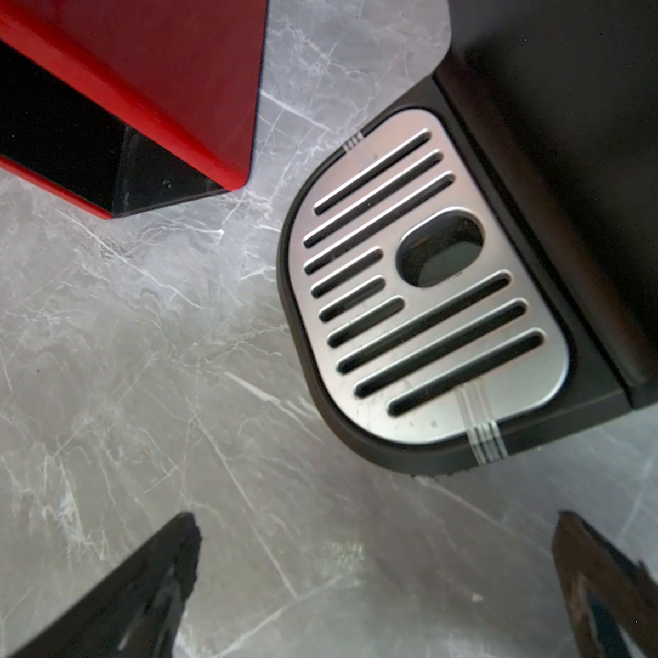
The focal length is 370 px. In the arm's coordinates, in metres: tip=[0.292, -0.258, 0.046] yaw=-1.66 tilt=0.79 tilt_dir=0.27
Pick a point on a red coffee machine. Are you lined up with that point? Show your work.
Red coffee machine: pixel (120, 74)
Spot straight below the gripper: (412, 506)
Error right in the image ≈ -0.086 m
Error up in the image ≈ 0.137 m
Image right, in the arm's axes = (cos(yaw), sin(yaw)) = (cos(-1.66), sin(-1.66)) = (-0.089, -0.996)
Image up, in the arm's axes = (-sin(yaw), cos(yaw)) = (0.996, -0.089)
Move = error right × image right + error up × image up = -0.086 × (-0.089, -0.996) + 0.137 × (0.996, -0.089) = (0.144, 0.073) m
New position = tip + move = (0.292, -0.258) + (0.144, 0.073) = (0.436, -0.185) m
Length of the move = √(0.144² + 0.073²) = 0.161 m
Lined up (within 0.02 m)? 0.161 ≥ 0.02, so no
